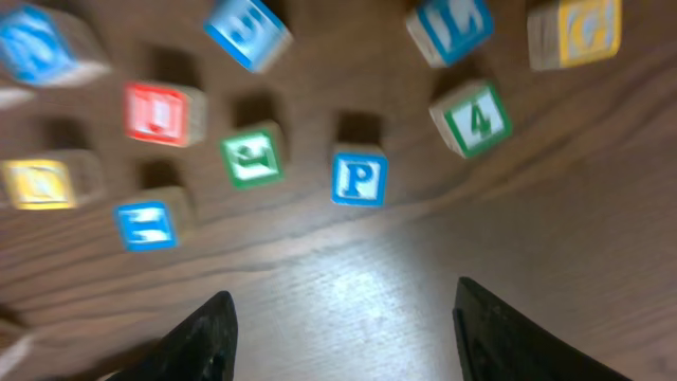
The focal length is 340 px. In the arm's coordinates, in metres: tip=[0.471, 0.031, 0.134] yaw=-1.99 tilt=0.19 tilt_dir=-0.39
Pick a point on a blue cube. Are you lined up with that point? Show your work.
Blue cube: at (361, 168)
Spot straight below the gripper: (337, 204)
Gap right in the picture ≈ 0.013 m
Gap up in the picture ≈ 0.021 m
Picture right, in the arm's axes = (cos(yaw), sin(yaw)) = (cos(-1.99), sin(-1.99)) = (-0.407, -0.913)
Picture up, in the arm's axes = (-sin(yaw), cos(yaw)) = (0.913, -0.407)
Move = gap right × picture right + gap up × picture up = 0.013 × (-0.407, -0.913) + 0.021 × (0.913, -0.407) = (0.014, -0.020) m
Target = tip + move = (0.471, 0.031) + (0.014, -0.020) = (0.485, 0.011) m
Distance to move = √(0.014² + (-0.020)²) = 0.024 m
Lined up (within 0.02 m)? 0.024 ≥ 0.02, so no
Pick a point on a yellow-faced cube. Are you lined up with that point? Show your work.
Yellow-faced cube: at (574, 25)
Spot straight below the gripper: (337, 204)
Gap right in the picture ≈ 0.120 m
Gap up in the picture ≈ 0.095 m
Picture right, in the arm's axes = (cos(yaw), sin(yaw)) = (cos(-1.99), sin(-1.99)) = (-0.407, -0.913)
Picture up, in the arm's axes = (-sin(yaw), cos(yaw)) = (0.913, -0.407)
Move = gap right × picture right + gap up × picture up = 0.120 × (-0.407, -0.913) + 0.095 × (0.913, -0.407) = (0.038, -0.148) m
Target = tip + move = (0.471, 0.031) + (0.038, -0.148) = (0.509, -0.117) m
Distance to move = √(0.038² + (-0.148)²) = 0.153 m
Lined up (within 0.02 m)? 0.153 ≥ 0.02, so no
